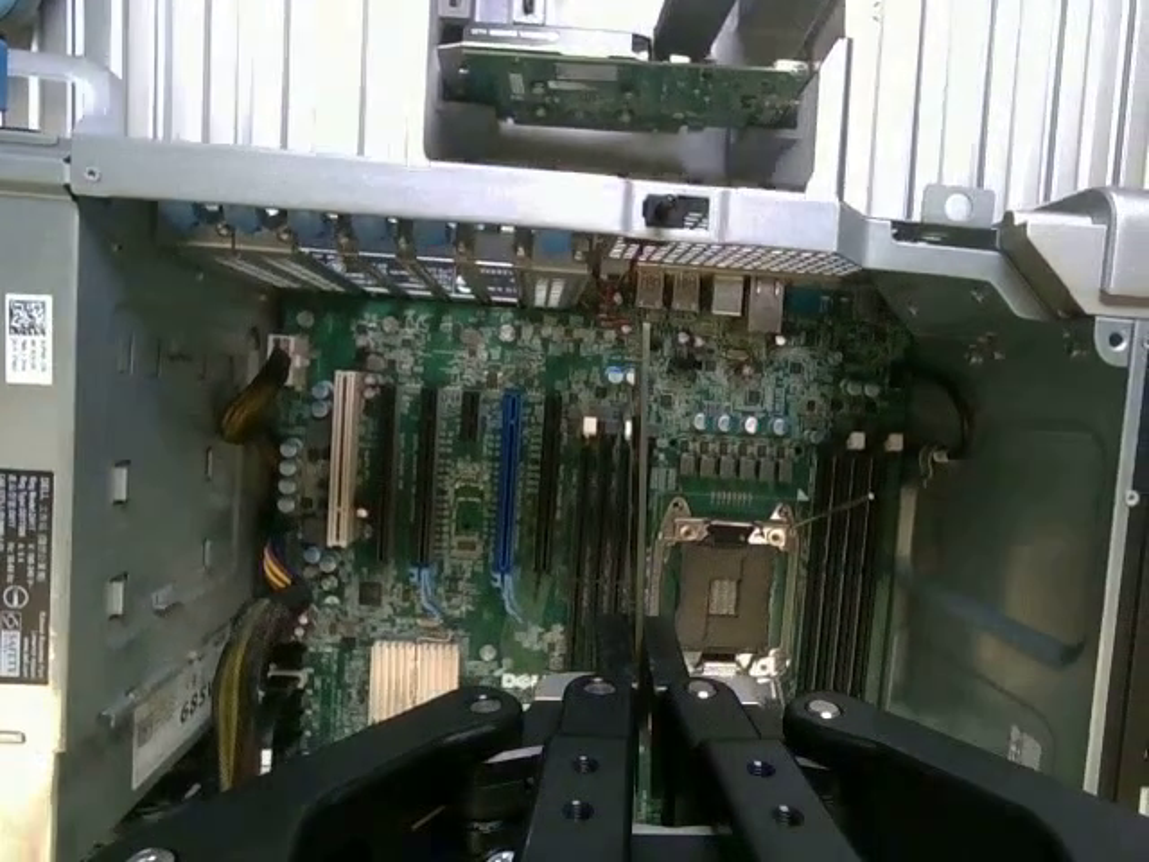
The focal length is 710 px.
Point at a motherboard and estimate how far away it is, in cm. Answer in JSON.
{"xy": [505, 476], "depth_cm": 35.7}
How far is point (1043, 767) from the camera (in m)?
0.265
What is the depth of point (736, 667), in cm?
37.2
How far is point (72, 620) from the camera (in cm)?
21.3
